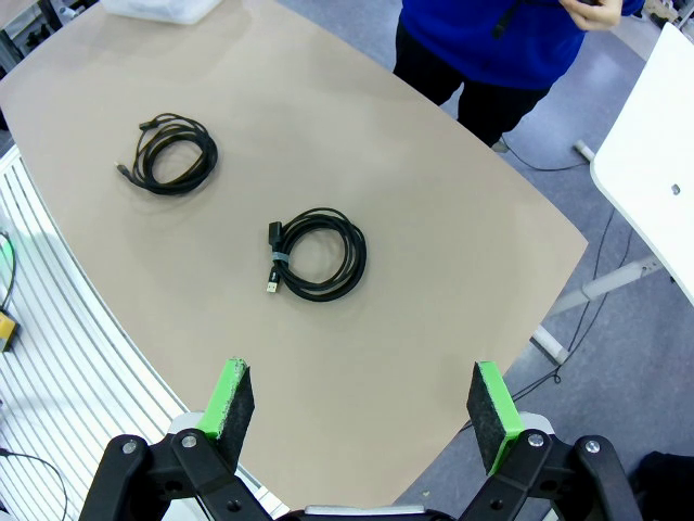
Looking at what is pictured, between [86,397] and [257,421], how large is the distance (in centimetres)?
37.9

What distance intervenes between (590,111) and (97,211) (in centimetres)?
239.0

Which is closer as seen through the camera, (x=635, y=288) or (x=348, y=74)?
(x=348, y=74)

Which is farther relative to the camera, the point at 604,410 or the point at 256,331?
the point at 604,410

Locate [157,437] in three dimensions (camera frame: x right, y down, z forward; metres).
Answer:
(-0.321, 0.284, 0.567)

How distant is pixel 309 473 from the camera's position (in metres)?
0.447

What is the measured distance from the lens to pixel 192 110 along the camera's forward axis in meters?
0.590

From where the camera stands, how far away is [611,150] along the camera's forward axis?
663 mm

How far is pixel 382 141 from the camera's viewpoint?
0.595 metres

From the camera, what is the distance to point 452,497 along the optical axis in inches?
50.23

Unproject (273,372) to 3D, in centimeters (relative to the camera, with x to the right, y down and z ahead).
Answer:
(-9.4, 13.1, 48.2)

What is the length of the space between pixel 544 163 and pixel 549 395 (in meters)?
1.086

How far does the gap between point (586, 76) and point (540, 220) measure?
7.042 feet

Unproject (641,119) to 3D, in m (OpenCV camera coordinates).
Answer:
(0.707, -0.359, 0.707)

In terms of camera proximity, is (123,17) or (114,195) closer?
(114,195)

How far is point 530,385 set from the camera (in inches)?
54.98

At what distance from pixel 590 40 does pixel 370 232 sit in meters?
2.809

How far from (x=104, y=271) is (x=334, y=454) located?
0.412m

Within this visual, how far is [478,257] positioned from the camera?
1.806 feet

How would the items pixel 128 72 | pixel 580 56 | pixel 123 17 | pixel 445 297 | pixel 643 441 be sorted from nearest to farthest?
pixel 445 297
pixel 128 72
pixel 123 17
pixel 643 441
pixel 580 56

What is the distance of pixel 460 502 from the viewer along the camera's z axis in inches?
50.01

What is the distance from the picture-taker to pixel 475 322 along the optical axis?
1.710 feet

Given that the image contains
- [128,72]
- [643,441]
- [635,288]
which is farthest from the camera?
[635,288]
